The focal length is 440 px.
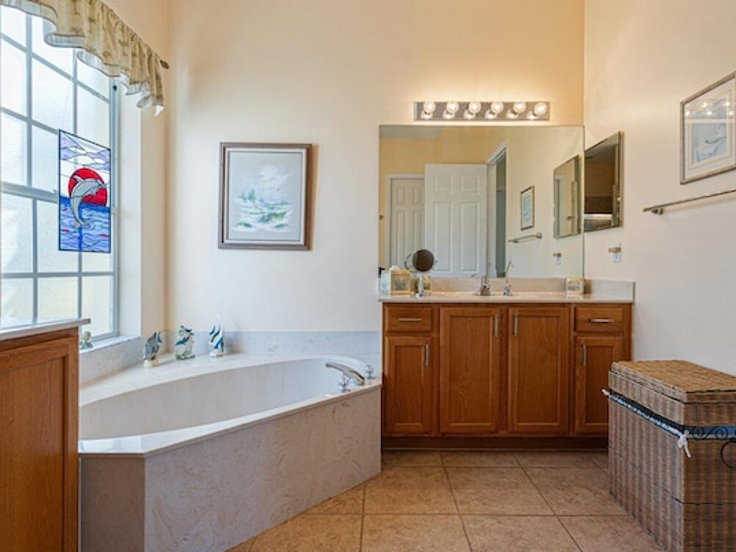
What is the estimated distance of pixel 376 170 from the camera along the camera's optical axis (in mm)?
2933

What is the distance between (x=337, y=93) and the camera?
2932 millimetres

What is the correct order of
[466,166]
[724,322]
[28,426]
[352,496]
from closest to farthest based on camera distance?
[28,426]
[724,322]
[352,496]
[466,166]

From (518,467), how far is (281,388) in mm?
1410

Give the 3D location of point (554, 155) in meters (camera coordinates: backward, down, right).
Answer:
(-2.95, -0.82, 1.26)

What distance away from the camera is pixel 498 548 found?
5.51 feet

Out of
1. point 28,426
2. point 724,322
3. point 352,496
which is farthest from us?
point 352,496

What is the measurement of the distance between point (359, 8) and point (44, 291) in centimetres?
249

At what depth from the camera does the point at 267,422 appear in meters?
1.78

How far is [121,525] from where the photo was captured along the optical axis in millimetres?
1465

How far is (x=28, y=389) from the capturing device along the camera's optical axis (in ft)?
4.01

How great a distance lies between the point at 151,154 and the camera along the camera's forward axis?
2807 millimetres

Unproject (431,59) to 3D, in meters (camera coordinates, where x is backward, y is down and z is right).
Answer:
(-2.93, -1.45, 0.42)

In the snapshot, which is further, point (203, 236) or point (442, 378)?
point (203, 236)

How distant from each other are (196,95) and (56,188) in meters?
1.14

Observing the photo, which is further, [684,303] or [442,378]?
[442,378]

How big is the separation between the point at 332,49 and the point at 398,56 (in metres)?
0.44

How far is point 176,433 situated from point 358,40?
101 inches

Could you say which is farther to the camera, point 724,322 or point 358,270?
point 358,270

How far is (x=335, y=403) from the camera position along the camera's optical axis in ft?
6.71

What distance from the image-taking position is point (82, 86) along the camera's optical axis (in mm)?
2413

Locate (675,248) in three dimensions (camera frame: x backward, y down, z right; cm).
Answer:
(-201, -13, 143)

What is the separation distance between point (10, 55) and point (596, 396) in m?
3.30
